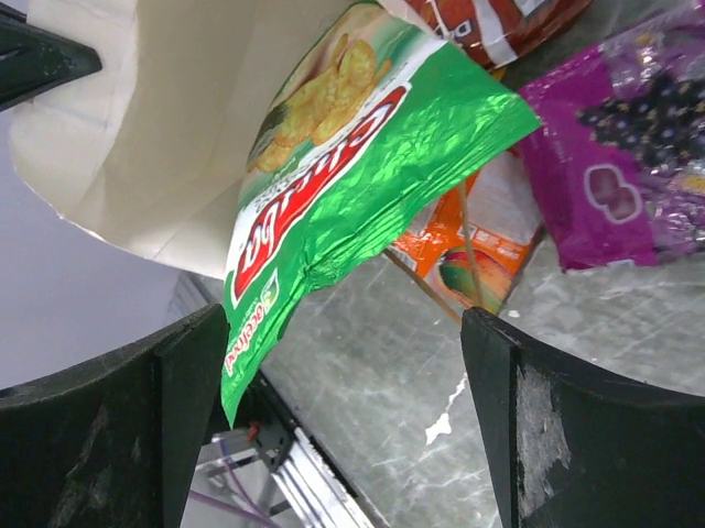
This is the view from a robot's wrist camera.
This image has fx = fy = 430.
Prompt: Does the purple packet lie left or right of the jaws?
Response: right

